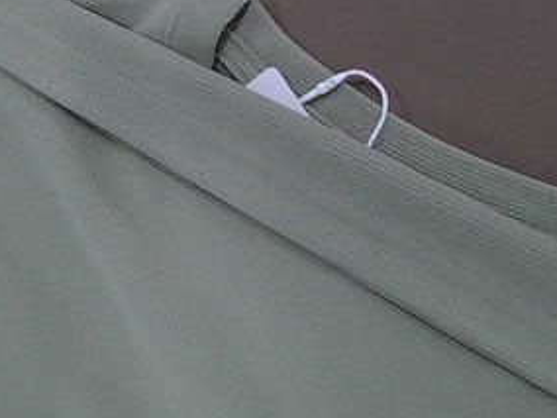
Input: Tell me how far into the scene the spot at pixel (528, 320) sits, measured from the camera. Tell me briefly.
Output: 30.0 cm or so.
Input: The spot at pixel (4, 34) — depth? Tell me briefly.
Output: 35.6 cm, roughly.
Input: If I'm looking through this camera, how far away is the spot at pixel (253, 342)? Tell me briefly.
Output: The spot at pixel (253, 342) sits about 33.7 cm away.
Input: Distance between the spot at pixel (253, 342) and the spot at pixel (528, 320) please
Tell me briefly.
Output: Looks like 9.8 cm.
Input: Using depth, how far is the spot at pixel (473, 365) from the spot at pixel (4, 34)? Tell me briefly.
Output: Roughly 21.9 cm in a straight line.
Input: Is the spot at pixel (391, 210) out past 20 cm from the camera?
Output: yes
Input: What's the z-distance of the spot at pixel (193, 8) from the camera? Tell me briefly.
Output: It's 33.5 cm away.
